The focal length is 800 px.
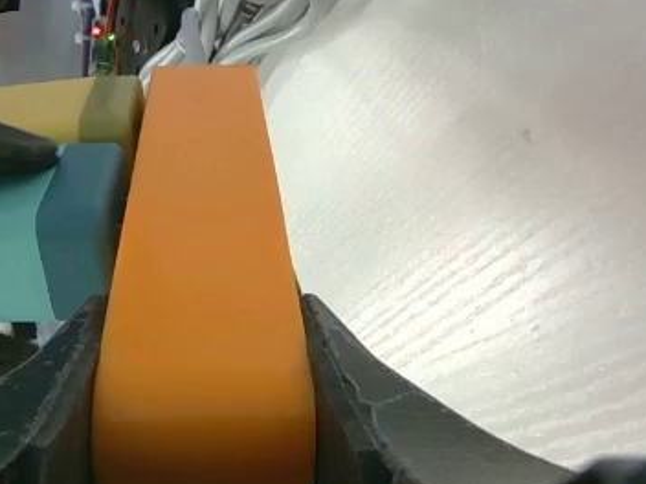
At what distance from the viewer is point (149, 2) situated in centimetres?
45.5

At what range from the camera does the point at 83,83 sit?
204mm

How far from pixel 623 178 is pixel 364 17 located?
0.411 ft

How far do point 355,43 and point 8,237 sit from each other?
0.197 meters

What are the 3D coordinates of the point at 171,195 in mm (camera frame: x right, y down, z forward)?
(-30, -9, 155)

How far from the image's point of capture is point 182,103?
0.649 ft

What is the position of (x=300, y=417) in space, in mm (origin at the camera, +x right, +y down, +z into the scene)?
(-3, 23, 106)

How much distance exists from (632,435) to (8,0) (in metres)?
0.401

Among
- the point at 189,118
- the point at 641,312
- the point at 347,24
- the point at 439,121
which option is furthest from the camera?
the point at 347,24

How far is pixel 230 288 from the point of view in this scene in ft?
0.421

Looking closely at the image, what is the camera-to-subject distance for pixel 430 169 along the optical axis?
0.288 metres

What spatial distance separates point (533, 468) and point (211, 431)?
43mm

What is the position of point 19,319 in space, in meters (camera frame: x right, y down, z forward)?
(-0.064, 0.017, 0.161)

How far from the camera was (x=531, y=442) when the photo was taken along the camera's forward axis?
26.5cm

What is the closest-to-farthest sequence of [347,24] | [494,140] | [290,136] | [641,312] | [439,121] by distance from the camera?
[641,312], [494,140], [439,121], [347,24], [290,136]

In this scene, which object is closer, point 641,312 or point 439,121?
point 641,312

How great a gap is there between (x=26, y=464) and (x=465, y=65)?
224mm

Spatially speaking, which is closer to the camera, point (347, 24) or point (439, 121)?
point (439, 121)

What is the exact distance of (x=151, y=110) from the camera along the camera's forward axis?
191mm

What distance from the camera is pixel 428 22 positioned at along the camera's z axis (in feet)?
0.915

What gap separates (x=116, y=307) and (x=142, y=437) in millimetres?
26

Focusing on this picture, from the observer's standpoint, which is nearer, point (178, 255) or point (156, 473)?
point (156, 473)

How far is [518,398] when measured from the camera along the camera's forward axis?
26.7cm
